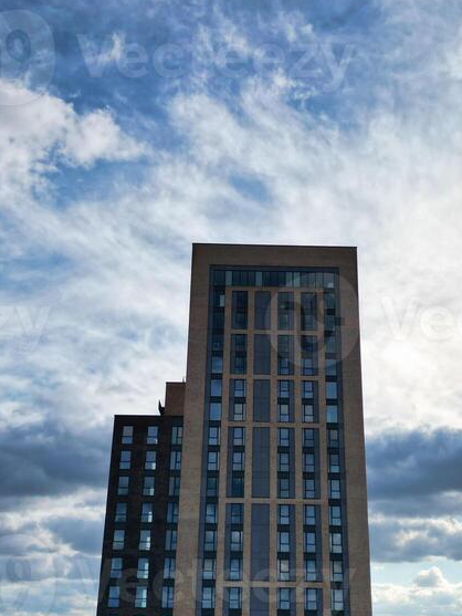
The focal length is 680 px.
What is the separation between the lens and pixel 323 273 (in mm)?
73231

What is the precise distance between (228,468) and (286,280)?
2104 centimetres

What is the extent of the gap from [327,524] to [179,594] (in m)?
14.6

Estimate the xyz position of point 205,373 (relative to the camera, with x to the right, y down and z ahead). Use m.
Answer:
(-2.57, 6.66, 68.58)

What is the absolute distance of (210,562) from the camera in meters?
60.6

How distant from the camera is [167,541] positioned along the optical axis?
6703cm

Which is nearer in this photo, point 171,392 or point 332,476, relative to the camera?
point 332,476

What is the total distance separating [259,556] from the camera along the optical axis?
199ft

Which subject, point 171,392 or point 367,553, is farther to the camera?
point 171,392

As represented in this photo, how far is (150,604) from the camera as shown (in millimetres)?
64302

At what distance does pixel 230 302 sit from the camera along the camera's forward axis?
72092 mm

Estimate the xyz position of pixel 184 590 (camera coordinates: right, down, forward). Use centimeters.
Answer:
(-411, 2489, 5935)

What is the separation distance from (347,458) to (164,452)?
19.2m

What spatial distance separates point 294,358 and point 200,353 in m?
9.57

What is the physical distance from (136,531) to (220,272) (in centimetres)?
2788

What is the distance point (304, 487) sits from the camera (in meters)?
63.5

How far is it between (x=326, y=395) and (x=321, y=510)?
11.4 m

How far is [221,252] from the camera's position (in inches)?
2906

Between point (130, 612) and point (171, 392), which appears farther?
point (171, 392)

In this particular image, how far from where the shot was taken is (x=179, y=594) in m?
59.3

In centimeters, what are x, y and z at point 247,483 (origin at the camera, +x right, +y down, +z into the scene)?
(153, 1662, 6359)
